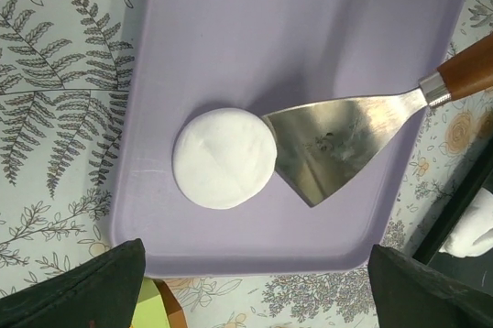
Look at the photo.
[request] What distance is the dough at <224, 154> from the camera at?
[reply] about 234 mm
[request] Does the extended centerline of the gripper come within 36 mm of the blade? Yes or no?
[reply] no
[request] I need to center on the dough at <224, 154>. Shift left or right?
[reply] left
